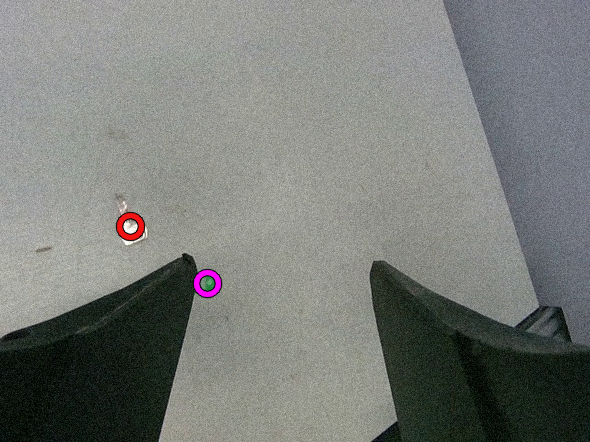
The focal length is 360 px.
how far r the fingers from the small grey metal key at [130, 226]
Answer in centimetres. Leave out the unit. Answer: 26.6
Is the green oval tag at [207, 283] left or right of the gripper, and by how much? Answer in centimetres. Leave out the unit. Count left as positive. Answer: +8.9
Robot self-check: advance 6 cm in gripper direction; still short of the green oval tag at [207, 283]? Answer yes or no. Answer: Yes.
